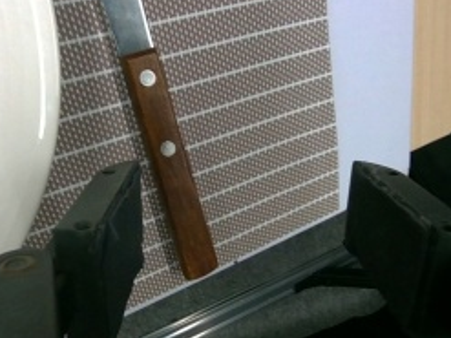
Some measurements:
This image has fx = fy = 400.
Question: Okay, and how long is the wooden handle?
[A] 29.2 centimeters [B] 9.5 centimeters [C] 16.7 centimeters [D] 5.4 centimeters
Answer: [B]

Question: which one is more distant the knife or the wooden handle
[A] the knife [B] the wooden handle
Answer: [A]

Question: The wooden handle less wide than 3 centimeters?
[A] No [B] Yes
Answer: [B]

